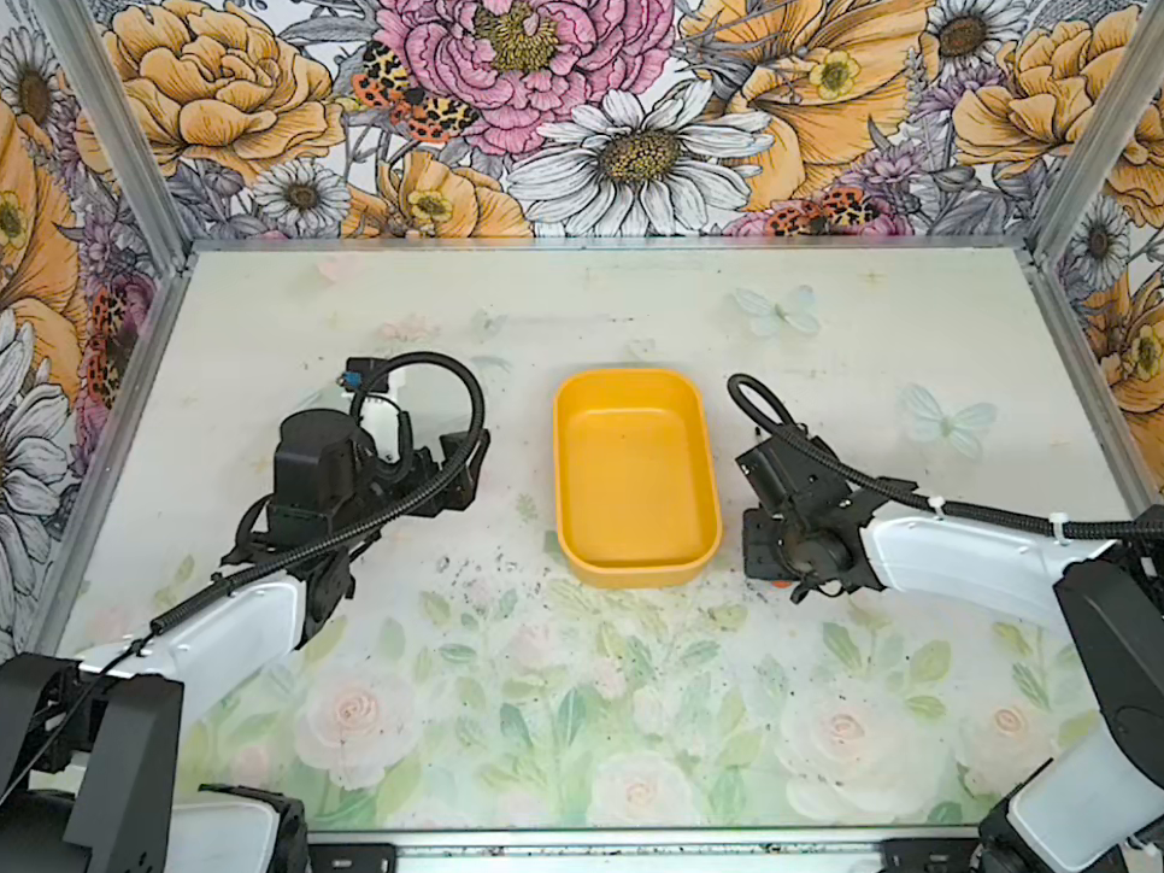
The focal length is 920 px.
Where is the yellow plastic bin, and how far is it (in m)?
(636, 493), 0.996 m
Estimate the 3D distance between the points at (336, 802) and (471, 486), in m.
0.297
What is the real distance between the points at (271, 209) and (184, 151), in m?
0.132
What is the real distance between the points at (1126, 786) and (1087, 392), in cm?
68.1
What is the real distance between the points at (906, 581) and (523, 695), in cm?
39.1
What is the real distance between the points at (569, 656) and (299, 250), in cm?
68.3
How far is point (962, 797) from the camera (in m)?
0.807
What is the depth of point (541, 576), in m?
0.936
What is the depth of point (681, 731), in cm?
84.1
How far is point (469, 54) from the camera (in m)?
1.061
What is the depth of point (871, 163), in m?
1.184
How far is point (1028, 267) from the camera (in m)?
1.254
